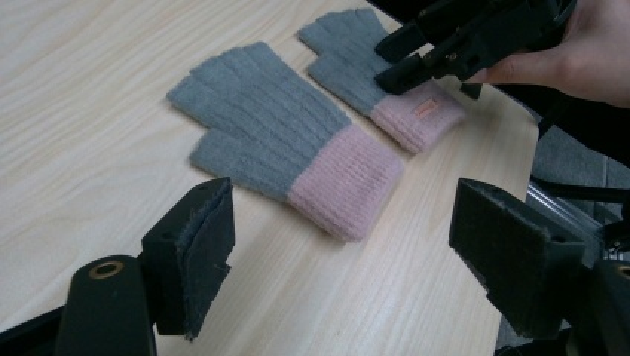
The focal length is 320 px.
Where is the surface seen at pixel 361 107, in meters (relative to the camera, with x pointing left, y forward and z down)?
(-0.036, 0.251, -0.055)

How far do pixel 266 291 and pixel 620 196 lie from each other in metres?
1.421

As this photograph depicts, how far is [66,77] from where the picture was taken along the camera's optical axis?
203 millimetres

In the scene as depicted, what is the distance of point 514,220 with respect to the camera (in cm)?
7.5

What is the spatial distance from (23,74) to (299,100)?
0.172 m

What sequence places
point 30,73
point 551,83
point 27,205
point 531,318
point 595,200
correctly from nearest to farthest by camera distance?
point 531,318 < point 27,205 < point 30,73 < point 551,83 < point 595,200

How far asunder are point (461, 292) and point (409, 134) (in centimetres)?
11.8

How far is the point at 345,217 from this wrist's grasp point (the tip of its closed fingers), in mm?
79

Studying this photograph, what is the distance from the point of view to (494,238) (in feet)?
0.270

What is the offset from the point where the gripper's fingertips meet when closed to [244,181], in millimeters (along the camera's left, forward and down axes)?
(53, 83, -5)

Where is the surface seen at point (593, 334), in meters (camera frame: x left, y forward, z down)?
(-0.053, 0.061, 0.030)

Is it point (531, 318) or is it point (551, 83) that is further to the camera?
point (551, 83)

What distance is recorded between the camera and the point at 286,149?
0.689ft

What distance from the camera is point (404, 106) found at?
10.19 inches

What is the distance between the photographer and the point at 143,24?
0.241 m

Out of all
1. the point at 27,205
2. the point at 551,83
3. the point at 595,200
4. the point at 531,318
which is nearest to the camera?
the point at 531,318

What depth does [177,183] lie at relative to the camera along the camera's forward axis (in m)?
0.193

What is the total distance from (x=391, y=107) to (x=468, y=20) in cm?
9.1

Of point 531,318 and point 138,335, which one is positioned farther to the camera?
point 531,318

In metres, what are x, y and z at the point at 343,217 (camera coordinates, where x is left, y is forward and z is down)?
(-0.017, 0.190, 0.023)

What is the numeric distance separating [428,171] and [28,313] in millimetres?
254

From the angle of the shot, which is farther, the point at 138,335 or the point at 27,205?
the point at 27,205

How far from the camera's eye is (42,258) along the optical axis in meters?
0.156

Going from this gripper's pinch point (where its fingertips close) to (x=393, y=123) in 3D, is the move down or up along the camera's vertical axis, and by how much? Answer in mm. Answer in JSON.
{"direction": "up", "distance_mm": 49}

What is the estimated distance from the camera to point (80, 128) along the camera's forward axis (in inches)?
7.52

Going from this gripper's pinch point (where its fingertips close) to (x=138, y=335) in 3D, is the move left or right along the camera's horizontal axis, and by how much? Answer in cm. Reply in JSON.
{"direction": "left", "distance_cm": 3.7}
